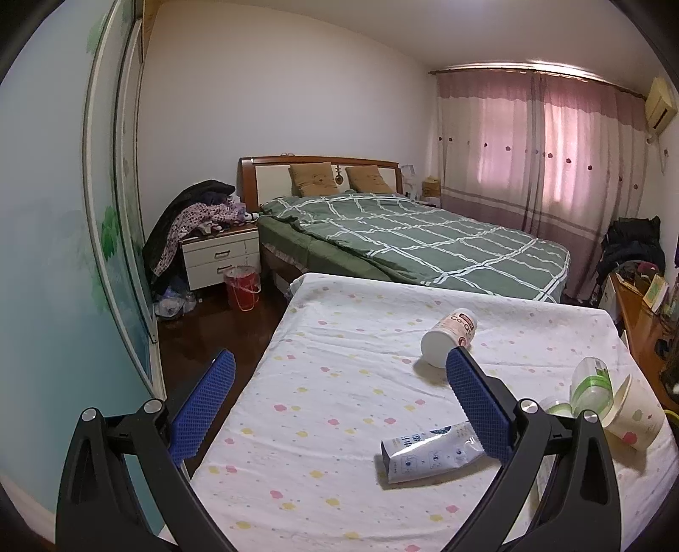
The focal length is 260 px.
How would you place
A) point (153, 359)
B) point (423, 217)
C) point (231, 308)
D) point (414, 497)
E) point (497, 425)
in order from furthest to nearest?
point (423, 217)
point (231, 308)
point (153, 359)
point (414, 497)
point (497, 425)

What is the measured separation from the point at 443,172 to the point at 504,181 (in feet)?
2.89

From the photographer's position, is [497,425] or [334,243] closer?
[497,425]

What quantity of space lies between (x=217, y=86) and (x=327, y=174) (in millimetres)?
1316

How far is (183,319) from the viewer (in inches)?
61.87

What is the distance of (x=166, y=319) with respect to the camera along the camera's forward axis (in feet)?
5.03

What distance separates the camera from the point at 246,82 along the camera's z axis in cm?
168.3

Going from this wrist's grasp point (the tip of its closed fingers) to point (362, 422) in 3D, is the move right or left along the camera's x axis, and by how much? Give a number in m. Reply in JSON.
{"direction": "right", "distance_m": 0.023}

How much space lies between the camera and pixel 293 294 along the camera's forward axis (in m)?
0.41

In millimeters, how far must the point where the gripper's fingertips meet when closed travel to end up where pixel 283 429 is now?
121

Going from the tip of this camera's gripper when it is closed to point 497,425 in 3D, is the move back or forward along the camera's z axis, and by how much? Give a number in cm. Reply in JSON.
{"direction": "back", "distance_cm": 7.0}

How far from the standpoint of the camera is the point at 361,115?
243.5 centimetres

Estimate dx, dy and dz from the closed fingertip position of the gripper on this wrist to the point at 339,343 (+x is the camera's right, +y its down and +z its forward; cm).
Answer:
(0.3, 4.1, 17.7)

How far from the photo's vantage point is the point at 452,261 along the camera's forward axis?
1114 millimetres

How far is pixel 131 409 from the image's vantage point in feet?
1.50

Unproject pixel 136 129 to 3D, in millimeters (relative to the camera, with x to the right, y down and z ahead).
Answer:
(-1526, -1148, 1296)

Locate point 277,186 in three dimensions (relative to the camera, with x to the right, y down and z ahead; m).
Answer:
(-0.517, -0.814, 2.135)

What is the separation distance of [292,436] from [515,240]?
78.28 inches

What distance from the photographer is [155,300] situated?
1.56 m

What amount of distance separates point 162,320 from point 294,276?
1016mm

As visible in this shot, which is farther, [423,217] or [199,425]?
[423,217]

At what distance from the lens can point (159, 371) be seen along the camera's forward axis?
107.5 cm

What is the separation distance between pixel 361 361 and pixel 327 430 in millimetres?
98

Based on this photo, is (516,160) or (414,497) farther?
(516,160)

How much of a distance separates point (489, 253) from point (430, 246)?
35.4cm

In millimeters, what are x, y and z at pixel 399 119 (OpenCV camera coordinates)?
(784, -1986, 2726)

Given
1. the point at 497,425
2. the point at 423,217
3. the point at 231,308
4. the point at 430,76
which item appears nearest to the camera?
the point at 497,425
